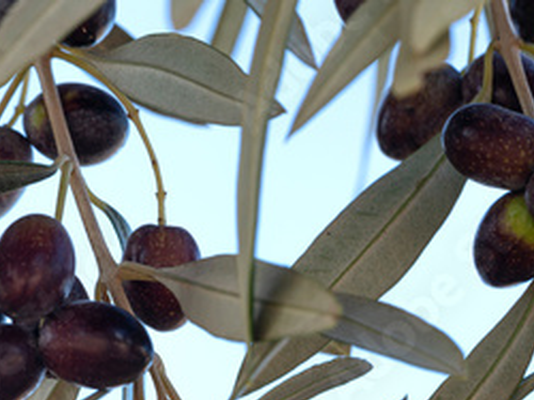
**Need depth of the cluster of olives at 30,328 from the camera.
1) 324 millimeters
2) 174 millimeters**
1

